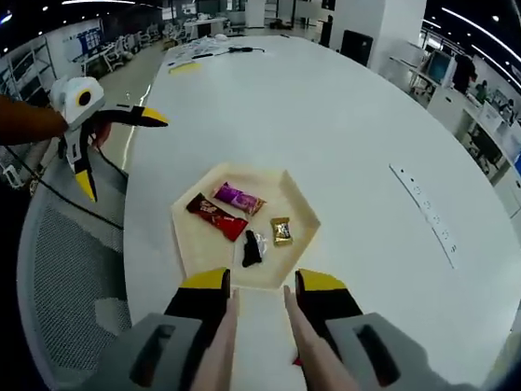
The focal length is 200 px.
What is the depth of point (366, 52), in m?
1.95
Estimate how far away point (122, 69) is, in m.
3.60
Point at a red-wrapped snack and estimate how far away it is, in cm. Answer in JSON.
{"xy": [218, 217], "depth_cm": 28.6}
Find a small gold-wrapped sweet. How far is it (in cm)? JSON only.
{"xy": [281, 230], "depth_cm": 28.4}
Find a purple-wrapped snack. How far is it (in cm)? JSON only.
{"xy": [239, 199], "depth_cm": 30.3}
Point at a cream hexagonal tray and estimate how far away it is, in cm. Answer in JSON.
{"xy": [202, 257], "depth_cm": 26.1}
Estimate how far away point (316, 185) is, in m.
0.36
